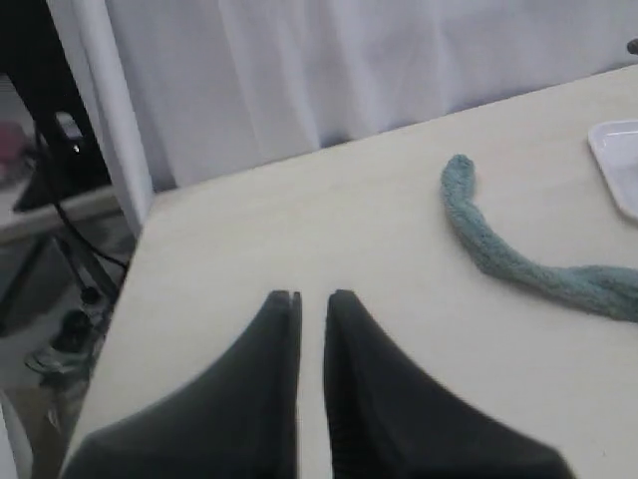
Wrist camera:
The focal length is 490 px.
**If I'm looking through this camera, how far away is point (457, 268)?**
0.425 metres

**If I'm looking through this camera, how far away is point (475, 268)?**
0.420 metres

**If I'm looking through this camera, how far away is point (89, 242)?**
0.846 metres

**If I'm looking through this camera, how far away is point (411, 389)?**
0.074 metres

